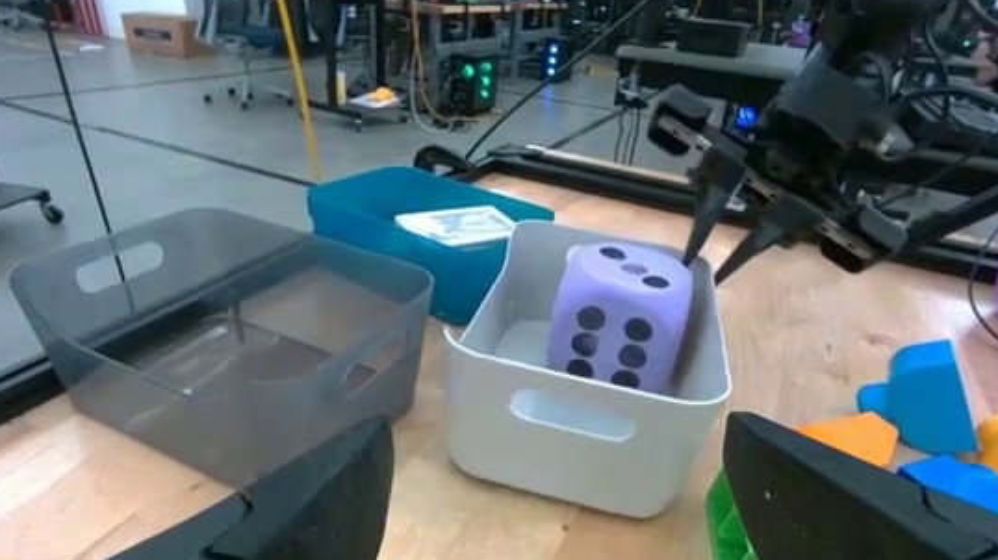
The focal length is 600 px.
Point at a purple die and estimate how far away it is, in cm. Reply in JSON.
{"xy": [626, 295], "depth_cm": 35.4}
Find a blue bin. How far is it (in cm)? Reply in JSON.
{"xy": [397, 190], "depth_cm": 58.3}
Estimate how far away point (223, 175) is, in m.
3.22
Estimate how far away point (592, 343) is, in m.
0.37
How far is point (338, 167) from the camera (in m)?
3.51
